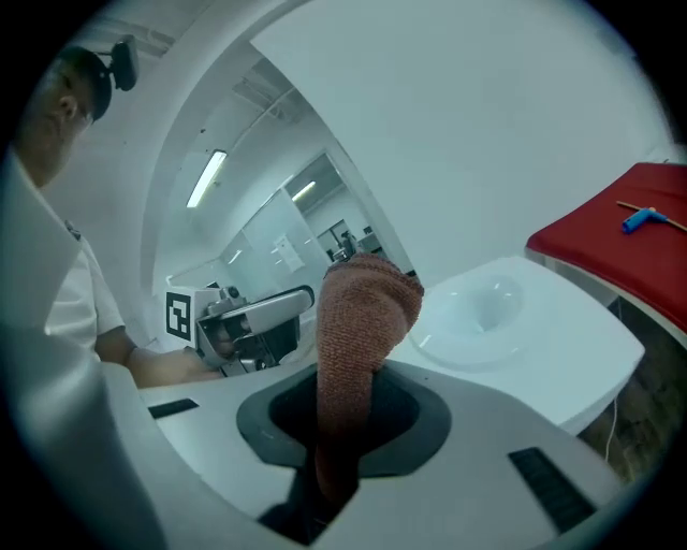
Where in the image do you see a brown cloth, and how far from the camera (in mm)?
[360,323], 71 mm

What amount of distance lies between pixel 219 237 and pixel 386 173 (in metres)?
4.062

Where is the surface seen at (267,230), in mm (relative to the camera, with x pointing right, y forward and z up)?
(-1473, 2795, 832)

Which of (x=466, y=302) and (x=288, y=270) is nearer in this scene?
(x=466, y=302)

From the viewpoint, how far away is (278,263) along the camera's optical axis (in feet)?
9.909

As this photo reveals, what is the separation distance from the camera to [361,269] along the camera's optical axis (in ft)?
0.294

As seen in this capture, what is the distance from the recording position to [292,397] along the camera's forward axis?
6.4cm

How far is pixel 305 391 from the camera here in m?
0.071

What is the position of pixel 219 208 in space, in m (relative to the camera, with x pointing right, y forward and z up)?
(-2.720, 2.802, 1.413)

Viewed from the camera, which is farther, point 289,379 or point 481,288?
point 481,288

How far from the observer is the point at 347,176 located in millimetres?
2093

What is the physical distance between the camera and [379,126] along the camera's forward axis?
1.160ft

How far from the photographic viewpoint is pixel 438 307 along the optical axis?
0.224 metres

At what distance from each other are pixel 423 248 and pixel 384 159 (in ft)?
0.906

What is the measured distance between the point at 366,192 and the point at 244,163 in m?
2.320

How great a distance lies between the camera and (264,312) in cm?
15.4

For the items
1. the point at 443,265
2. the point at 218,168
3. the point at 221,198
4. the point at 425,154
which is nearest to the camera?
the point at 425,154

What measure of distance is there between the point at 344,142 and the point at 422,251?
39.5cm
